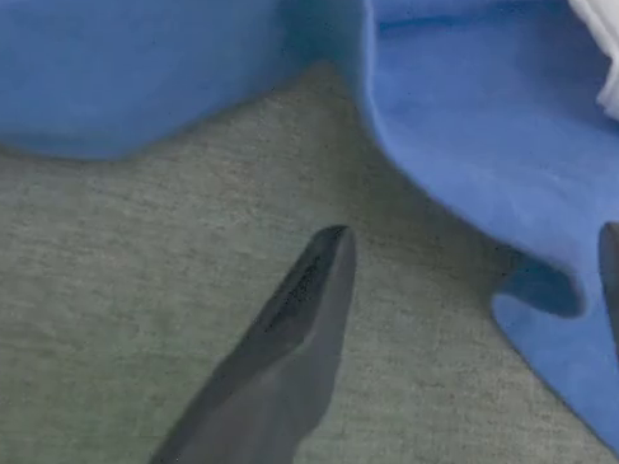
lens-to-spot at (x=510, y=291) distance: 0.141 m
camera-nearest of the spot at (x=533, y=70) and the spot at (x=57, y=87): The spot at (x=57, y=87)
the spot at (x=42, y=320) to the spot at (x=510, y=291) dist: 0.094 m
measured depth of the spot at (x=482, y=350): 0.137 m
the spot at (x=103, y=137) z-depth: 0.128 m
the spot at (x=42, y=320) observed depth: 0.124 m
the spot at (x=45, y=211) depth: 0.130 m
